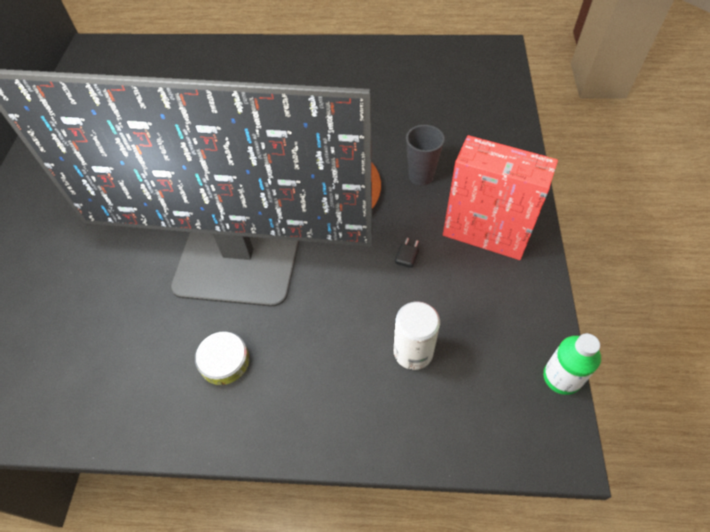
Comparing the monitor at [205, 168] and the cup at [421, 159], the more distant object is the cup.
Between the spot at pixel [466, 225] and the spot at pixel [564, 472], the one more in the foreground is the spot at pixel [564, 472].
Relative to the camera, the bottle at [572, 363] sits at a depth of 79.4 cm.
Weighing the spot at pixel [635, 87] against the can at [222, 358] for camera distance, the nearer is the can at [222, 358].
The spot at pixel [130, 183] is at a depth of 85.4 cm.
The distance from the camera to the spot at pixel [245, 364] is 89.5 cm.
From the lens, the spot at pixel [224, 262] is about 102.1 cm away.
